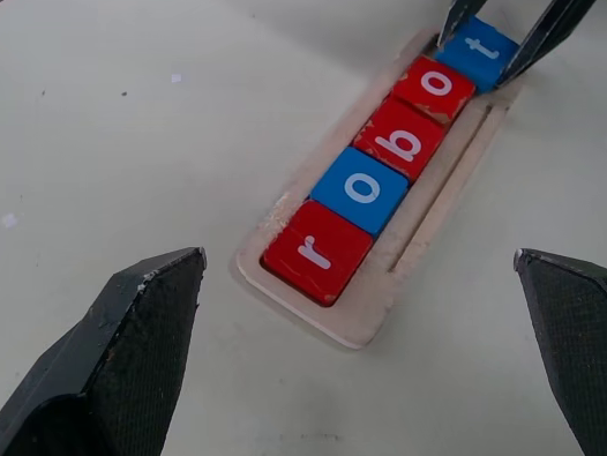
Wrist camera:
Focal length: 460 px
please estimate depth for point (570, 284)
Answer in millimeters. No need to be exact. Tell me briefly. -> The camera is 80 millimetres from point (570, 284).
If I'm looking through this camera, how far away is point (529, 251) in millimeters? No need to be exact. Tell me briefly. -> Roughly 98 millimetres from the viewpoint.
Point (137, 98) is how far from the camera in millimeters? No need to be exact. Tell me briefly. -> I'd estimate 207 millimetres.
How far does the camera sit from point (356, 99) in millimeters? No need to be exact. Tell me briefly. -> 217 millimetres from the camera.
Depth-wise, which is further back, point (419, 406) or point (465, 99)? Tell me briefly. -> I think point (465, 99).
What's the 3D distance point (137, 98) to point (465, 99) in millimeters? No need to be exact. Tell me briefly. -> I get 151 millimetres.
